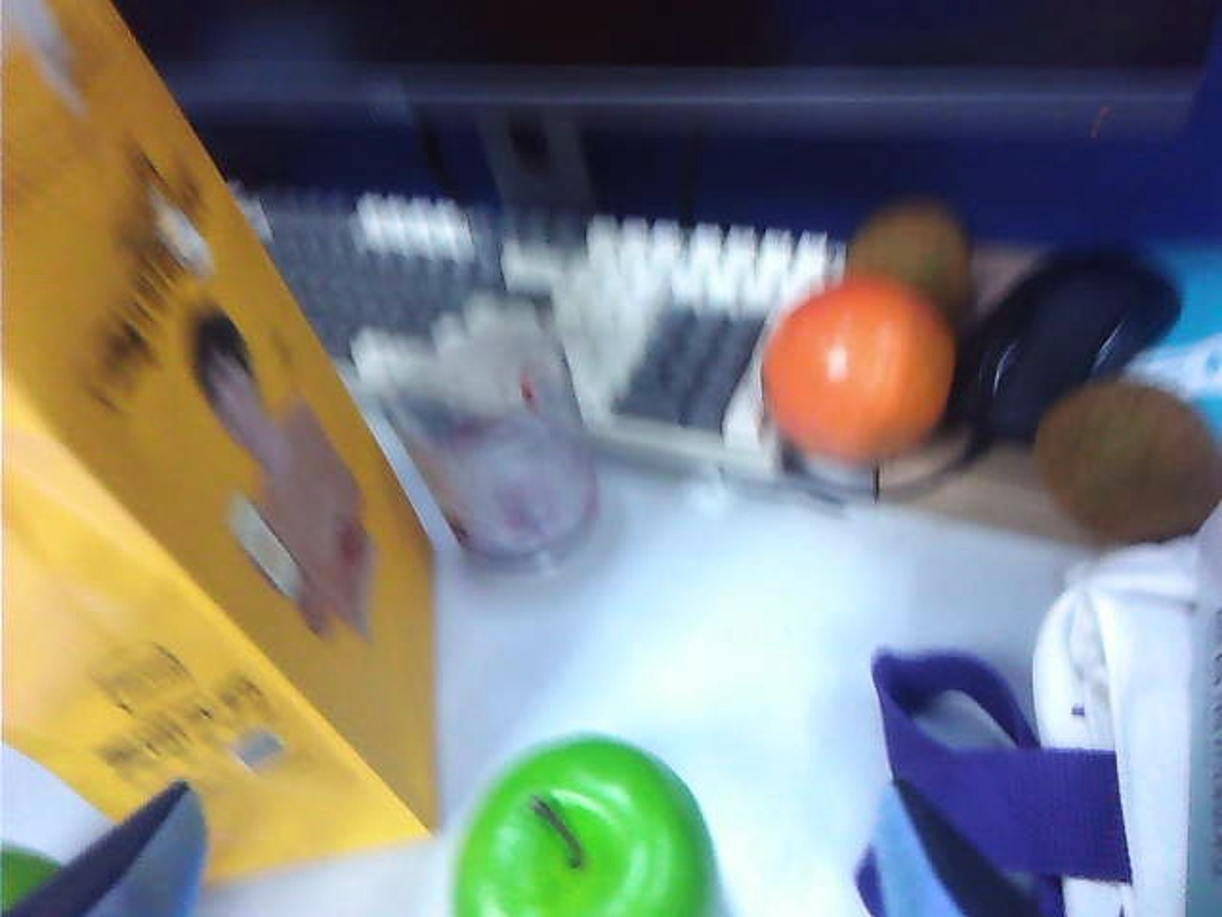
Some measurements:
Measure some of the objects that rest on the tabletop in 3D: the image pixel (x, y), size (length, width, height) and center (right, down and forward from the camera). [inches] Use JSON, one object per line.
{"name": "clear plastic cup", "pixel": [493, 428], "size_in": [3.0, 3.0, 3.4], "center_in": [-1.9, -0.1, 15.7]}

